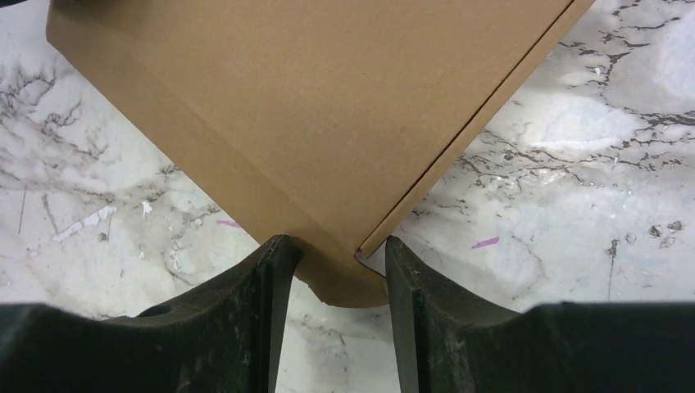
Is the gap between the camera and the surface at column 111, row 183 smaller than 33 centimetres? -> yes
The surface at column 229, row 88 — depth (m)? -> about 0.154 metres
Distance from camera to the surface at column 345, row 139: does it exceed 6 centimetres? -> yes
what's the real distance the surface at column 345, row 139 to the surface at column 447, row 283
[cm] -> about 7.3 centimetres
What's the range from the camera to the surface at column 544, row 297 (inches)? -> about 6.1 inches
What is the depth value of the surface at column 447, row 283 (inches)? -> about 3.6 inches
